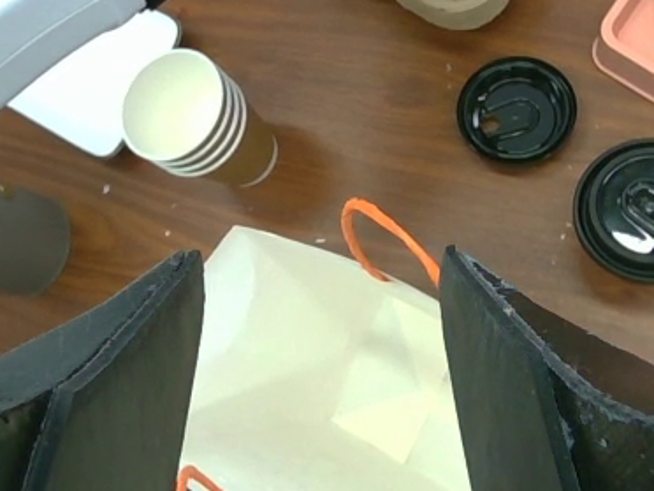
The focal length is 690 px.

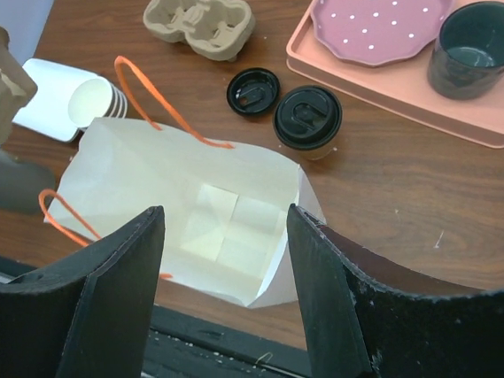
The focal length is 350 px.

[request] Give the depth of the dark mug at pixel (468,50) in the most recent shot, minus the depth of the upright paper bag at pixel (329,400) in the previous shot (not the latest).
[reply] -10.1 centimeters
